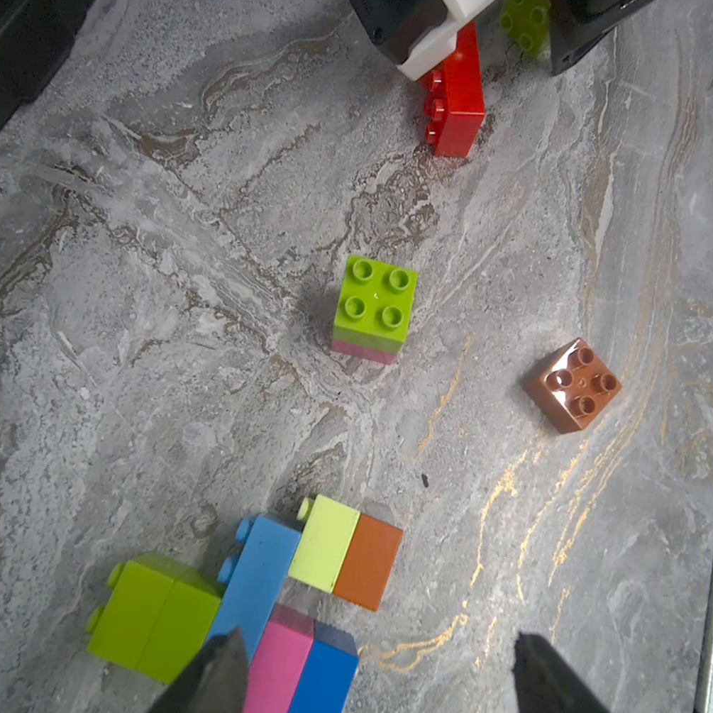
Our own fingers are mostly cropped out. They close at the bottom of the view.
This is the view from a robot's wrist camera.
> Given the gripper's current pointing direction, how far ahead of the fingertips is the orange brick at (373, 546)?
Approximately 8.2 cm
> How close are the fingertips to the lime green lego brick at (330, 519), distance-wise?
Approximately 9.7 cm
> Where does the orange brick at (373, 546) sit laterally compared with the fingertips?
0.3 cm left
